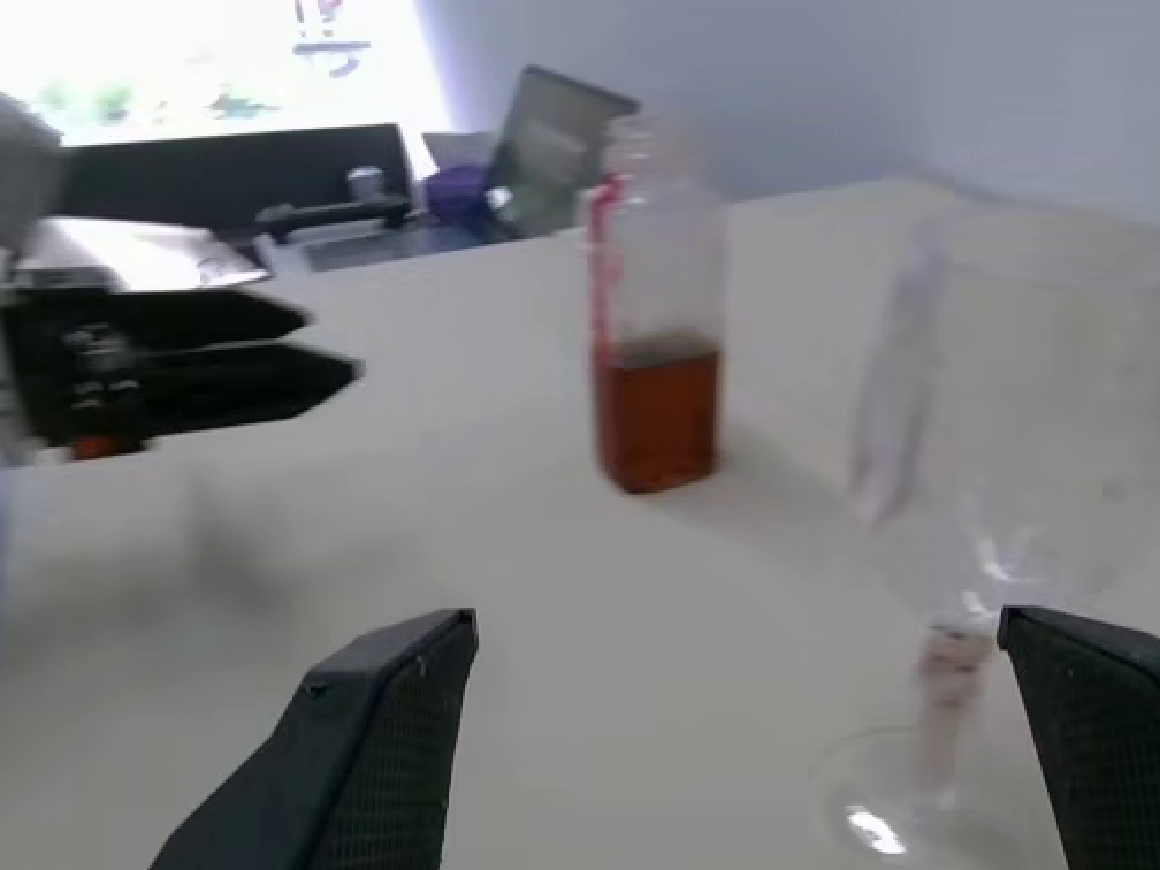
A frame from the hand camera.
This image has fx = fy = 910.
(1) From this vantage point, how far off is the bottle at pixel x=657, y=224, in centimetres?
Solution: Around 36.6 centimetres.
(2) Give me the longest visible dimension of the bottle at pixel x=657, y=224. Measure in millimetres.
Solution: 157 millimetres, roughly.
